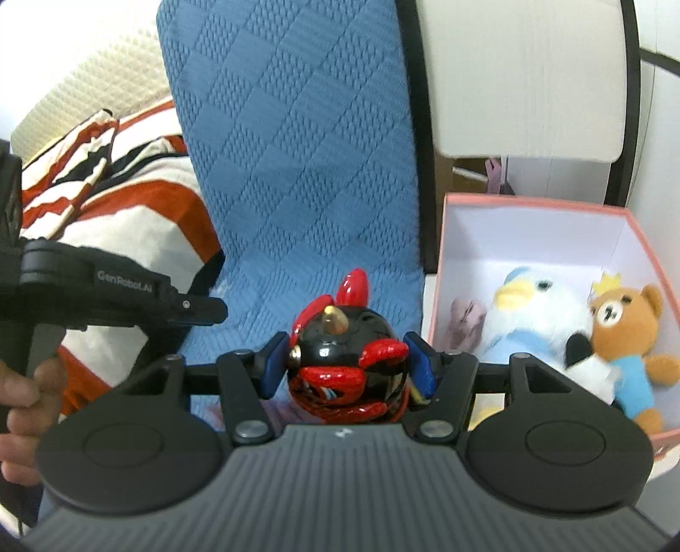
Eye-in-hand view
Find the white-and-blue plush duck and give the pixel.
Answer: (x=535, y=306)
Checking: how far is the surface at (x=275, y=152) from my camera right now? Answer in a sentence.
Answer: From the lens, the surface at (x=275, y=152) is about 402 millimeters away.
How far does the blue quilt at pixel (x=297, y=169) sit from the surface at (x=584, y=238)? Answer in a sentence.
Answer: Taking depth into account, the surface at (x=584, y=238) and the blue quilt at pixel (x=297, y=169) are 404 millimeters apart.
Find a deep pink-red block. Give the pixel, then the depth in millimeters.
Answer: I can't answer that: there isn't a deep pink-red block in the photo.
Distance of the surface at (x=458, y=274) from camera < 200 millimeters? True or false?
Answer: false
